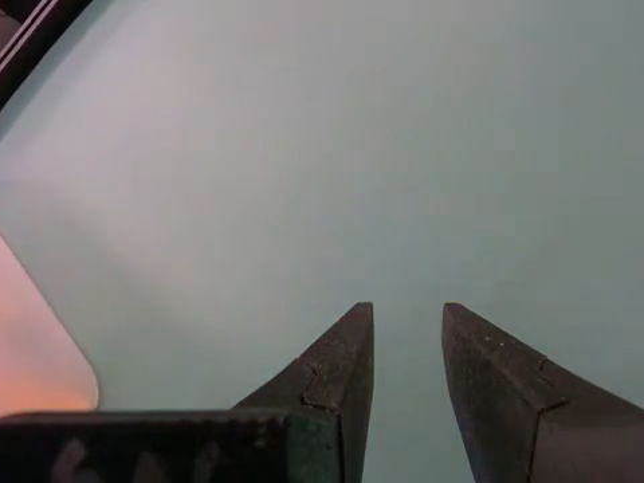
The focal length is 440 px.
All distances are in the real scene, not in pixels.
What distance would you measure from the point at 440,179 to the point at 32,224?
0.24 m

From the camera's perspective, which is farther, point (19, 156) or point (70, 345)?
point (19, 156)

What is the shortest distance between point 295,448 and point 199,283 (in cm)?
16.4

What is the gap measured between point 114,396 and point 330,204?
0.412 feet

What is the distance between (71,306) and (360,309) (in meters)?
0.19

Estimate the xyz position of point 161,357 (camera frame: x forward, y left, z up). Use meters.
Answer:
(0.191, 0.067, -0.049)

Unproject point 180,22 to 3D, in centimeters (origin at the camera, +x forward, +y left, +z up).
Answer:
(27.0, 8.4, 13.1)

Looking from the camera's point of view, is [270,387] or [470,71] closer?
[270,387]

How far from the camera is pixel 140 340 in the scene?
0.20 meters

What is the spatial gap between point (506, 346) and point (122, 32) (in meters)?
0.31

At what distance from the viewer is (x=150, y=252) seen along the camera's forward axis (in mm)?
216

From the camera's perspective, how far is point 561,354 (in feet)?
0.39

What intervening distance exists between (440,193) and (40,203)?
0.784 ft

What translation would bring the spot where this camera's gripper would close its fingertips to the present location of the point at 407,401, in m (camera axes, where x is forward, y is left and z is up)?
(0.029, -0.005, -0.031)

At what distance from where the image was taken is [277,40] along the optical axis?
0.738 ft

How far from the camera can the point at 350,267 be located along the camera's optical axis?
16.3 centimetres

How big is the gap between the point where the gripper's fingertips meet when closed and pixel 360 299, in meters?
0.05

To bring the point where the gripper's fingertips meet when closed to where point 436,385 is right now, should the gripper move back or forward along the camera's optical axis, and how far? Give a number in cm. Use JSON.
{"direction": "forward", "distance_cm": 2.6}

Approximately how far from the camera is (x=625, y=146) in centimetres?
13.0

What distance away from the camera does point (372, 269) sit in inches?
6.24

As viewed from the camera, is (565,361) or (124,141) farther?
(124,141)

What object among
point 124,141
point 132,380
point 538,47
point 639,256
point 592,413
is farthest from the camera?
point 124,141

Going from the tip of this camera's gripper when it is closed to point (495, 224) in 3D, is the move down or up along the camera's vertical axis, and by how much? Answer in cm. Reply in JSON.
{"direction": "up", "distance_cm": 2.6}

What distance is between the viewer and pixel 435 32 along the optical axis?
18.1 cm

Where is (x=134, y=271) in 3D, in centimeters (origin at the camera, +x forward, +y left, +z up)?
(21.7, 8.8, -1.4)

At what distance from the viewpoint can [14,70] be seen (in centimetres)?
32.5

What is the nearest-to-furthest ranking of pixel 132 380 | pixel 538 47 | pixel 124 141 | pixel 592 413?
pixel 592 413
pixel 538 47
pixel 132 380
pixel 124 141
